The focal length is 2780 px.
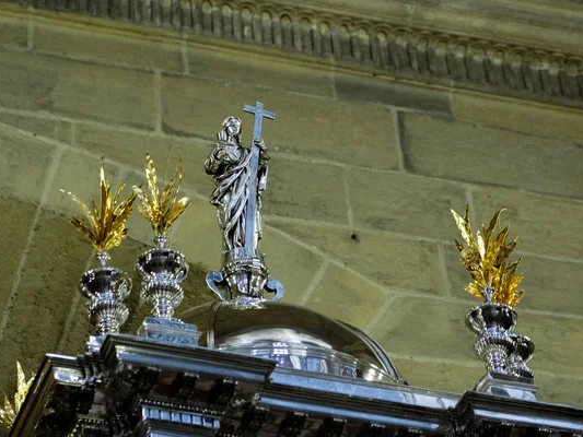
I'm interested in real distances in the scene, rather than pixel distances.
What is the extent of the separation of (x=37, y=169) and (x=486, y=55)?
107 inches

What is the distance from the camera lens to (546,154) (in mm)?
10785

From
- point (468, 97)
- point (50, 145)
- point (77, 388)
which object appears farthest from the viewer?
point (468, 97)

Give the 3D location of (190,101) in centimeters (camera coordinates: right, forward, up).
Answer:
(-36, 993, 42)

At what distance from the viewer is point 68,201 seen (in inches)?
354

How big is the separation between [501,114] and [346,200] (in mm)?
1316

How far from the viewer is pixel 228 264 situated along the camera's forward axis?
276 inches

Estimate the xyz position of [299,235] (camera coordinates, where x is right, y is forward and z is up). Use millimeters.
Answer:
(26, 9514, -58)

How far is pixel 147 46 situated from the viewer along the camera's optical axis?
33.1 feet

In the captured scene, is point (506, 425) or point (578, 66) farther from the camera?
point (578, 66)

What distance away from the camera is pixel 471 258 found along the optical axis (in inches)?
278

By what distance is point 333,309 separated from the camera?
9287 mm

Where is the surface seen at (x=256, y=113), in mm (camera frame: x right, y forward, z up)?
(-97, 7719, 293)

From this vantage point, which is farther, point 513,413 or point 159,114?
point 159,114

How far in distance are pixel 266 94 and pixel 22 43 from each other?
3.32ft

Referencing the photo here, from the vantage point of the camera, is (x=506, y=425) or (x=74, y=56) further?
(x=74, y=56)

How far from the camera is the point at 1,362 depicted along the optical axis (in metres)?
9.24

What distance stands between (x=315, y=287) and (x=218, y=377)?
352 centimetres

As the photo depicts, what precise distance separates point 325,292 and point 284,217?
0.37 m

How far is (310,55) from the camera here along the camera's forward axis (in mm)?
10590

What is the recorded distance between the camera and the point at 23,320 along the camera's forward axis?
9.21 metres

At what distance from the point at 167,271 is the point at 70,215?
2573mm

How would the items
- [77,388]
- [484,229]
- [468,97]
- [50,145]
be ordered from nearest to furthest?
1. [77,388]
2. [484,229]
3. [50,145]
4. [468,97]
